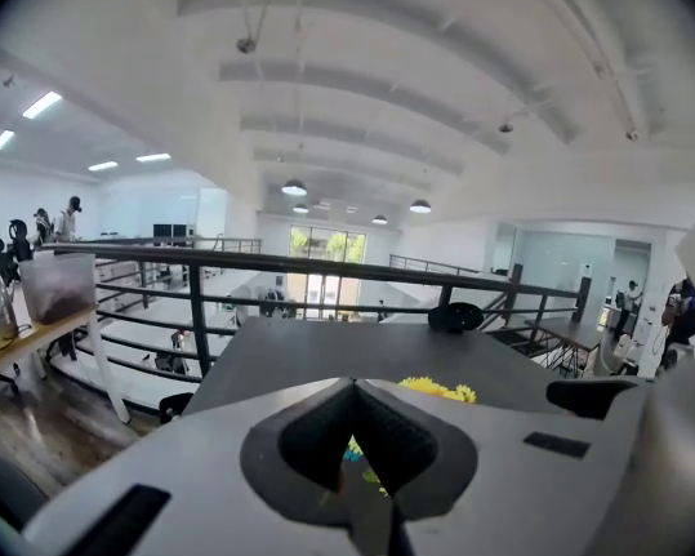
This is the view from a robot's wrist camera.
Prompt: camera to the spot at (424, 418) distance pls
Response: Somewhere near 6.2 centimeters.

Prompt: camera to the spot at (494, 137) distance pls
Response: Somewhere near 288.6 centimeters.

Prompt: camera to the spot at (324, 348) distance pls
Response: Somewhere near 60.8 centimeters.

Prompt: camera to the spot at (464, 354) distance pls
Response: Somewhere near 64.3 centimeters.

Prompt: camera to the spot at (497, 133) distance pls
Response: Somewhere near 275.2 centimeters.

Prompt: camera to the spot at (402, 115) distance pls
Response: Somewhere near 295.3 centimeters.

